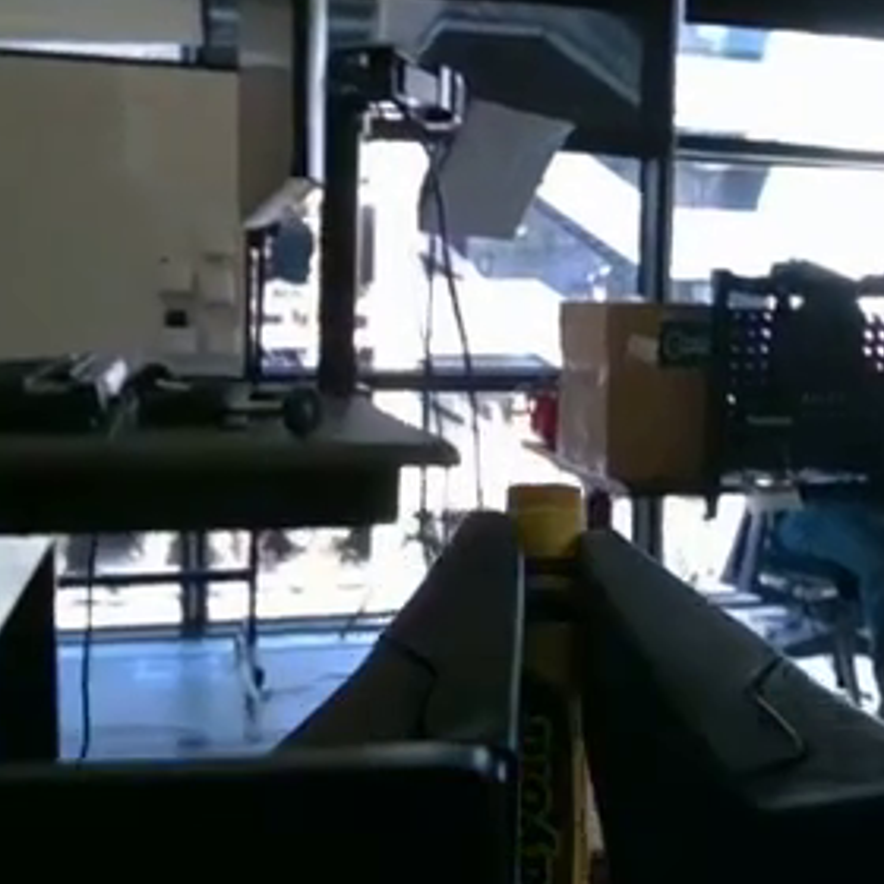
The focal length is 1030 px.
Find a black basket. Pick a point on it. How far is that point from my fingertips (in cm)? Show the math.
Where the fingertips would meet: at (575, 567), depth ≈ 10.9 cm
Black basket: at (822, 408), depth ≈ 206.7 cm
Forward = object depth - fingertip depth = 206.7 - 10.9 = 195.8 cm
Right of the fingertips ≈ 68.7 cm
Down from the fingertips ≈ 1.5 cm
Total distance = sqrt(forward^2 + right^2 + down^2) = sqrt(195.8^2 + 68.7^2 + 1.5^2) = 207.5 cm
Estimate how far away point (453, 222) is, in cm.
275.5
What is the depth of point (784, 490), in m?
2.11
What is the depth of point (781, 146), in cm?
356.3
